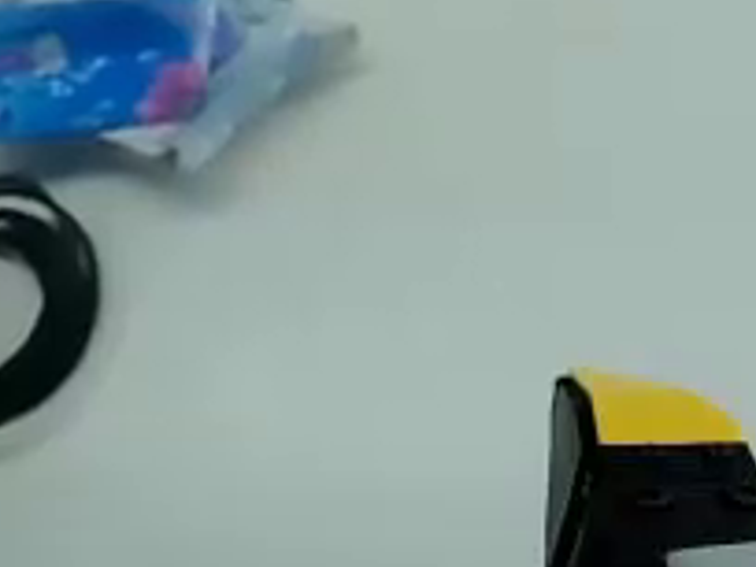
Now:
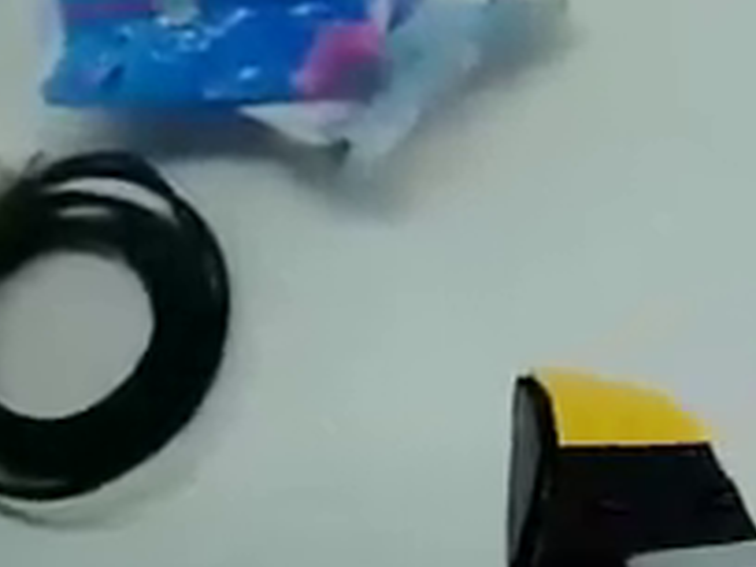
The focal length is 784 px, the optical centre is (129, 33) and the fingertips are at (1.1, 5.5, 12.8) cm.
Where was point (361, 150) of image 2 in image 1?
[186, 157]
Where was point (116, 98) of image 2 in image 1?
[5, 133]
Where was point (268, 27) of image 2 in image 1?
[120, 72]
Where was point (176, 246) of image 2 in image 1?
[57, 243]
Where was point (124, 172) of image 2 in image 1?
[13, 190]
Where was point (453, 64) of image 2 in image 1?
[262, 90]
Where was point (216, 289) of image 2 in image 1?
[87, 273]
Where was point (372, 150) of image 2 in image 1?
[195, 157]
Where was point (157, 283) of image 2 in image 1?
[44, 271]
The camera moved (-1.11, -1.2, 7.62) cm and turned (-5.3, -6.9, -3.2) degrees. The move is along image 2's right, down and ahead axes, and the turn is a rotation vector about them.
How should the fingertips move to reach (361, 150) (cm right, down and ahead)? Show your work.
Same point in image 1: (186, 157)
Lens distortion: too large to triangulate
Estimated depth ≈ 21.6 cm
Right of the camera ≈ 6.6 cm
Down from the camera ≈ 3.3 cm
Offset = (right, down, depth) - fingertips = (6.6, 3.3, 21.6) - (1.1, 5.5, 12.8) = (5.5, -2.2, 8.8) cm
Would the fingertips close on that exact spot? no
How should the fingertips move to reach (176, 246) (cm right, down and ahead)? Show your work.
Same point in image 1: (57, 243)
Lens distortion: small
With the camera's turn undone = (57, 243) rotated by (5.3, 6.9, 3.2) degrees = (143, 165)
Disparity in y = 165 - 246 = -81 px
Pixels from centre = 165 - 33 = 132 px
Depth = (focal length * move down - pixels from centre * move ahead) / disparity = (784 * (-1.2) - 132 * 7.62) / (-81) = (-940.8 - 1005.84) / (-81) = -1946.64 / (-81) = 24.0 cm
Right of the camera ≈ 1.5 cm
Down from the camera ≈ 6.7 cm
Offset = (right, down, depth) - fingertips = (1.5, 6.7, 24.0) - (1.1, 5.5, 12.8) = (0.4, 1.2, 11.2) cm
Would the fingertips close on that exact spot? no
